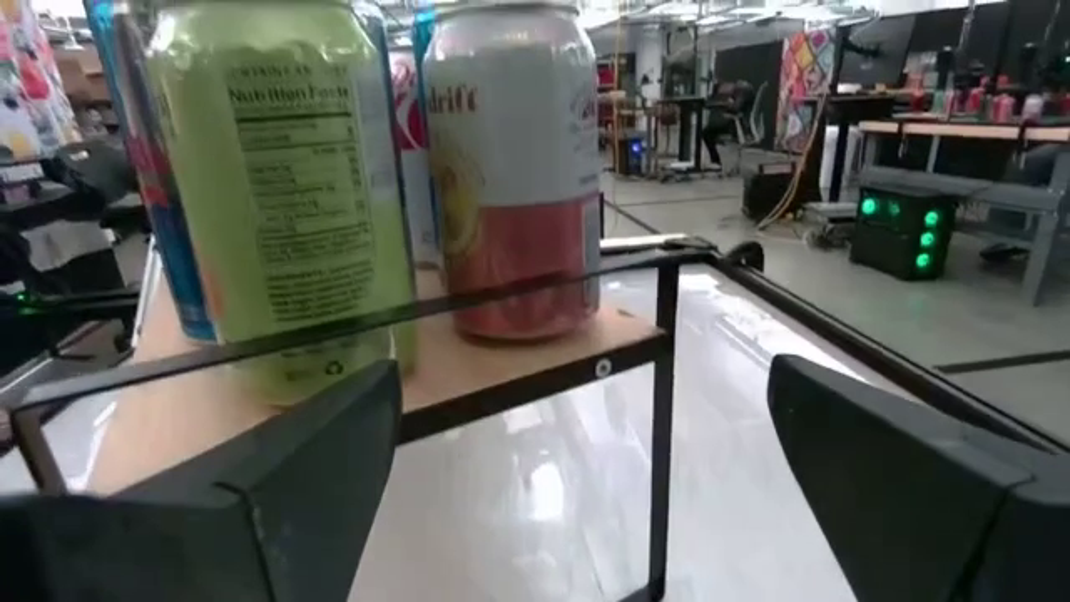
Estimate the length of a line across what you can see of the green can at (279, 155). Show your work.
True size ≈ 6.2 cm
Opposite edges: (178, 178), (390, 132)
Size in the image = √((390 − 178)² + (178 − 132)²) = 217 px
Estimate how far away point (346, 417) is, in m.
0.08
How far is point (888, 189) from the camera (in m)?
3.38
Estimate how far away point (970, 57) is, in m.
3.47
